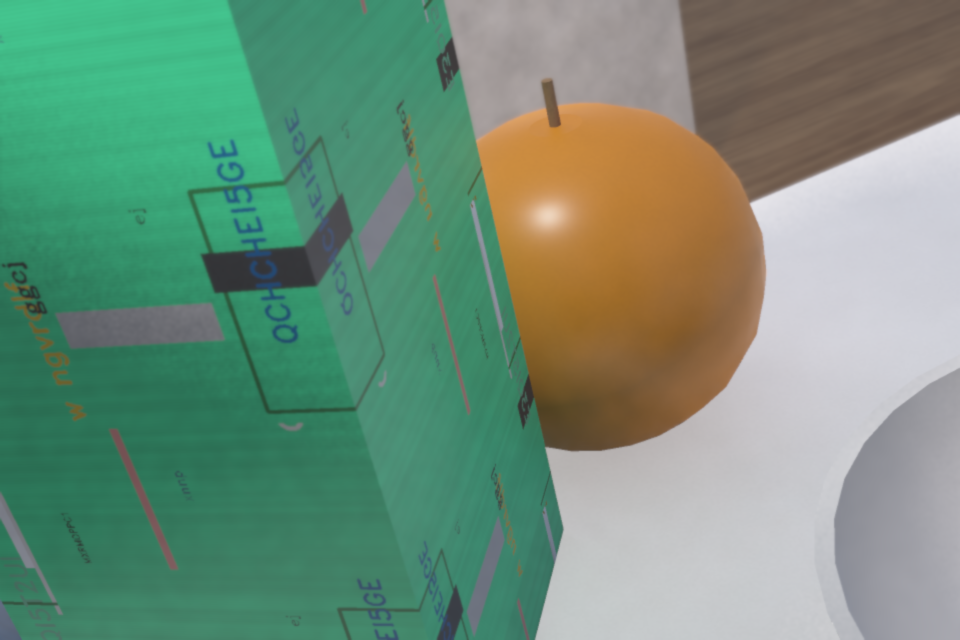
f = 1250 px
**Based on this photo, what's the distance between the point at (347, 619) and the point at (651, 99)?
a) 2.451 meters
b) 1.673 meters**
b) 1.673 meters

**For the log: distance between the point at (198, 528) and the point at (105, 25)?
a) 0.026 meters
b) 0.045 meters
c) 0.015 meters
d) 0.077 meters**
d) 0.077 meters

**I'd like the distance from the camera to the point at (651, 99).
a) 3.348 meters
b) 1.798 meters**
b) 1.798 meters

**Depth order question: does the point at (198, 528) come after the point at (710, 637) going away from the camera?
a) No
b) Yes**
a) No

